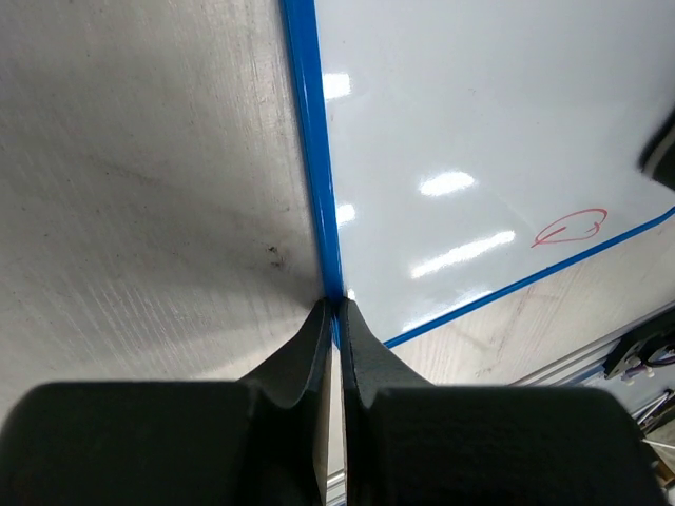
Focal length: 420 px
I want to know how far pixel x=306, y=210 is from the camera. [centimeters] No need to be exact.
12 centimeters
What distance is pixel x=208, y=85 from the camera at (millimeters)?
89 millimeters
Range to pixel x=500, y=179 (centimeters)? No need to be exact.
15 centimeters
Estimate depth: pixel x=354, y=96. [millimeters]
103 millimeters
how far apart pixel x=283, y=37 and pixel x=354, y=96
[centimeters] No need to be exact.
2 centimeters
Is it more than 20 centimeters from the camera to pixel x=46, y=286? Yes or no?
no
